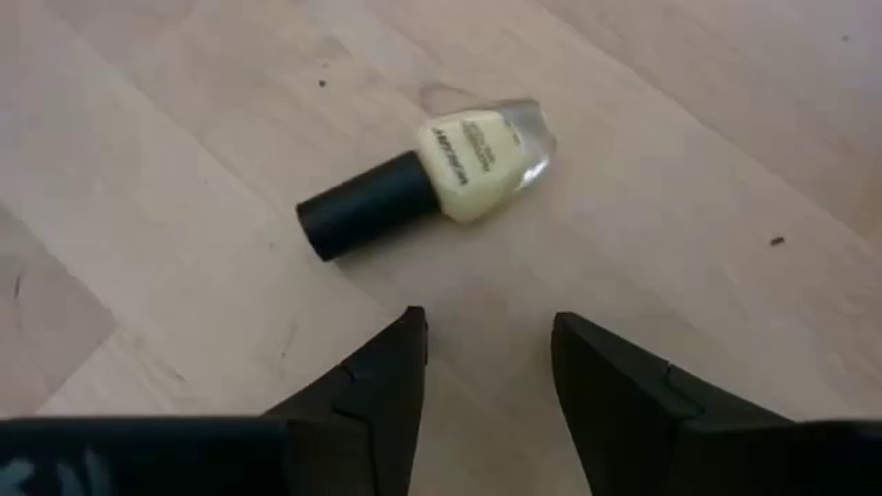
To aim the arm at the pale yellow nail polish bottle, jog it 16 mm to the left and 35 mm up.
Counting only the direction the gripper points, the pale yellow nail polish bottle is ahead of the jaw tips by 10 mm.
